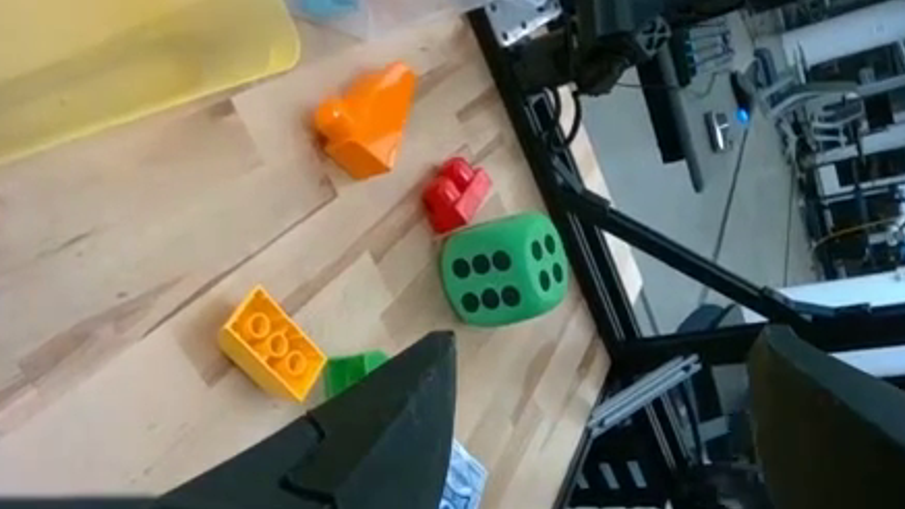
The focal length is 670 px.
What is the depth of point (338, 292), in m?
0.449
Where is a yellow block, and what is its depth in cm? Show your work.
Position in the image: (266, 342)
Edges: (234, 312), (309, 386)
Span in the image = √((309 − 234)² + (386 − 312)²) = 105 px
Real span ≈ 6.1 cm
Depth = focal length × real span ÷ span in the image = 670 × 6.1 ÷ 105 = 38.9 cm
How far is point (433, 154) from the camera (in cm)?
57.5
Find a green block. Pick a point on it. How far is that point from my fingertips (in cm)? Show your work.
Where the fingertips would meet: at (602, 355), depth ≈ 11.0 cm
Green block: at (504, 255), depth ≈ 52.5 cm
Ahead = object depth − fingertip depth = 52.5 − 11.0 = 41.5 cm
Right of the fingertips ≈ -3.8 cm
Down from the fingertips ≈ -0.5 cm
Distance = √(ahead² + right² + down²) = √(41.5² + (-3.8)² + (-0.5)²) = 41.7 cm
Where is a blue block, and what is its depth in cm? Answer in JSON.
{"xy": [330, 1], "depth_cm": 44.7}
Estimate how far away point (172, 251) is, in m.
0.351
